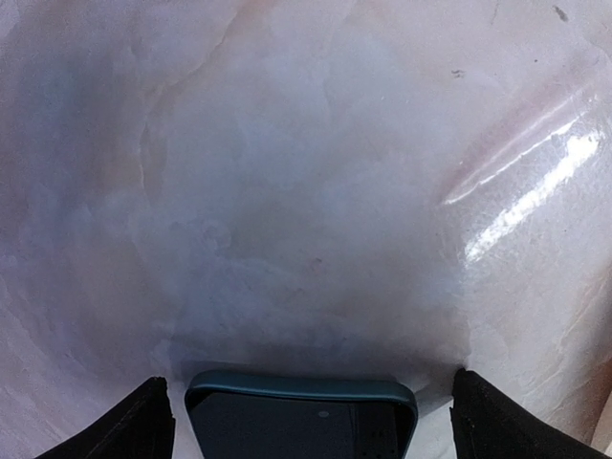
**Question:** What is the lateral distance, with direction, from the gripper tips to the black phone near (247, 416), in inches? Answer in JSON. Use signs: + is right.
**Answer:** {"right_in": -0.8}

